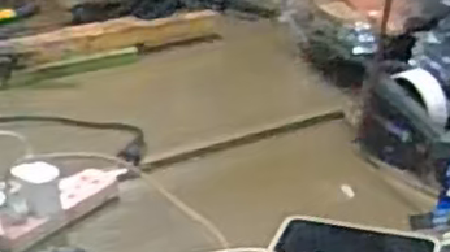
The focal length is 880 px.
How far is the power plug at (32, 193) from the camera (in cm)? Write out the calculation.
Edge pixels: (37, 160), (37, 218)
True span ~ 5.9 cm
Span in the image = 218 - 160 = 58 px
Distance from the camera = focal length * true span / span in the image = 880 * 5.9 / 58 = 89.5 cm
